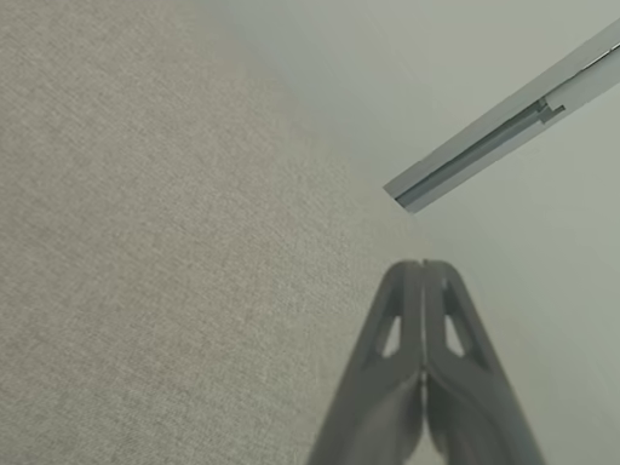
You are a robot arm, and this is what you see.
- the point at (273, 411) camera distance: 0.25 metres
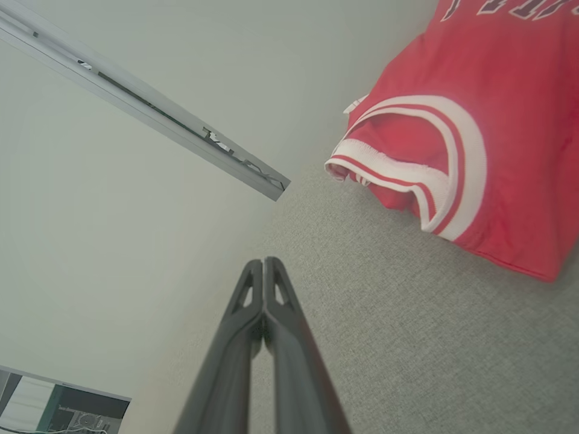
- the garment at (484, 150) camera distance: 0.17 metres
